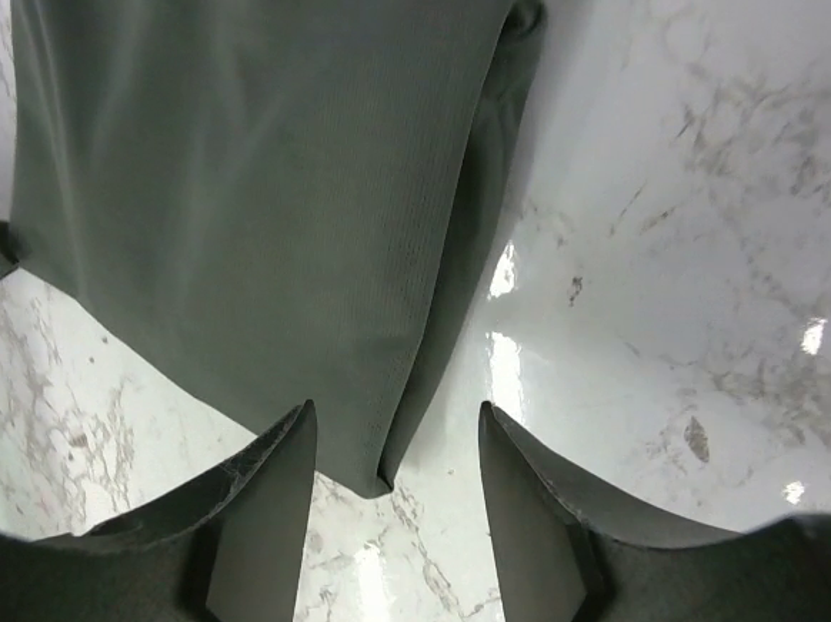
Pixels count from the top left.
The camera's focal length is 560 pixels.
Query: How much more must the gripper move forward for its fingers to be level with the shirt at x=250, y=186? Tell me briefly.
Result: Approx. 2.9 inches.
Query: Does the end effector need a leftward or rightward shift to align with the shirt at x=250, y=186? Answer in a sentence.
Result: For the shirt at x=250, y=186, it's left.
